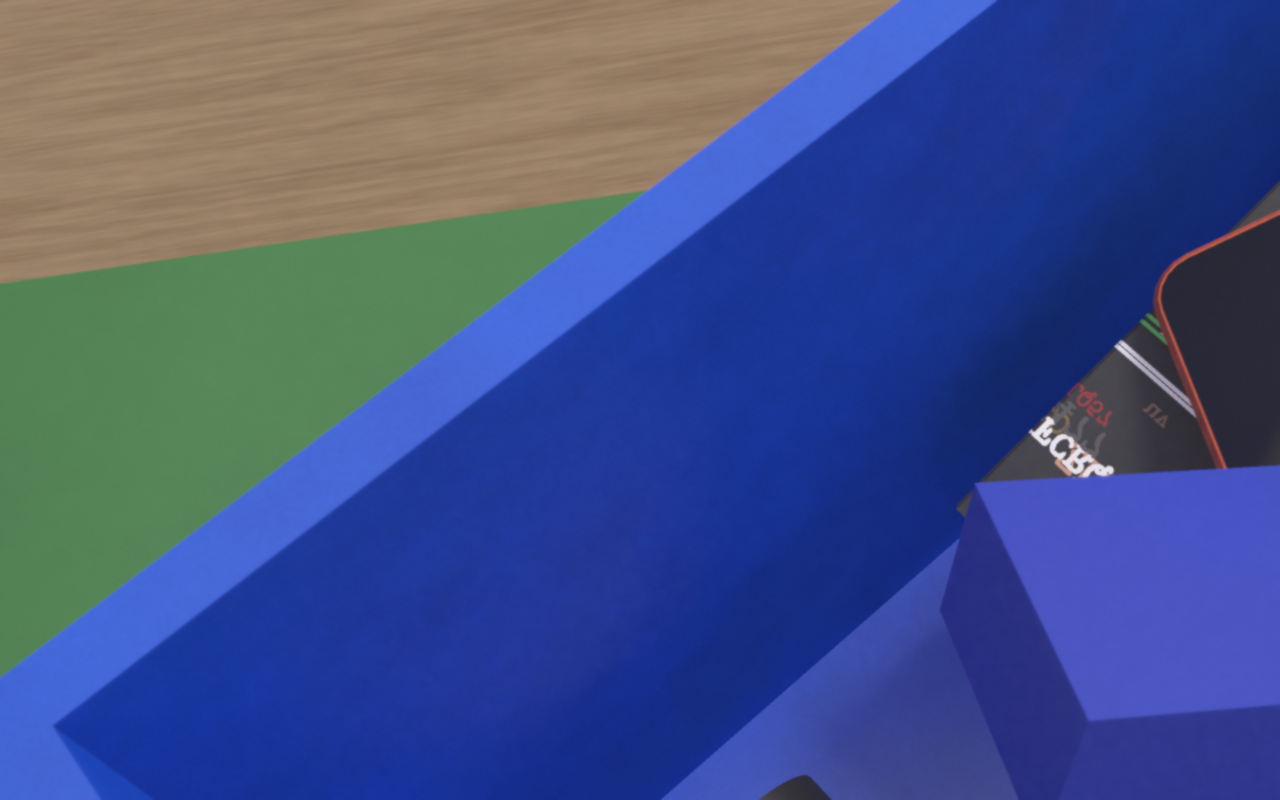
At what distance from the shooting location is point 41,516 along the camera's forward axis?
488mm

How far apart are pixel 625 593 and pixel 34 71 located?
727mm

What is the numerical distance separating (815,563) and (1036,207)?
102 mm

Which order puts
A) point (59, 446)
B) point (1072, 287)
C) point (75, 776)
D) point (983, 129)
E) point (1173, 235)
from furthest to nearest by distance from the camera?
point (59, 446), point (1173, 235), point (1072, 287), point (983, 129), point (75, 776)

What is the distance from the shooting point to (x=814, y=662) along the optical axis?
16.87 inches

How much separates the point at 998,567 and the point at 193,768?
5.03 inches

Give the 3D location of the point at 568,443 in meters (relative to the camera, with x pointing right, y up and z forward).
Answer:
(-0.012, -0.007, 0.256)

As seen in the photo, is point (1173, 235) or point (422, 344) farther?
point (422, 344)

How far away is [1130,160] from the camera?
34.1 cm

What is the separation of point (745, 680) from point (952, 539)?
0.08 meters

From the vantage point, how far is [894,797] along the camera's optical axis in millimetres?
410

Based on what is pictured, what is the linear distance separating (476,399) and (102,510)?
0.29 m

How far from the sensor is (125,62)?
2.989 ft

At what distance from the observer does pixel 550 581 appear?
28.5 centimetres

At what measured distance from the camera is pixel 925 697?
422 mm

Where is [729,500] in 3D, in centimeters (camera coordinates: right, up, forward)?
(1.8, -2.0, 31.6)

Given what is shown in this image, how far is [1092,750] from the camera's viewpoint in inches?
8.72

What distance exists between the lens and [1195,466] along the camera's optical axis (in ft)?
1.06

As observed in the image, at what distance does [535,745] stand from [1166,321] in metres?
0.16

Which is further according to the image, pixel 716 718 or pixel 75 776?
pixel 716 718

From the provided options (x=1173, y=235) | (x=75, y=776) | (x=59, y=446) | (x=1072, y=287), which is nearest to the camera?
(x=75, y=776)

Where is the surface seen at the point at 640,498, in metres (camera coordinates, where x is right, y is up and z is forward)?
(0.000, -0.018, 0.288)
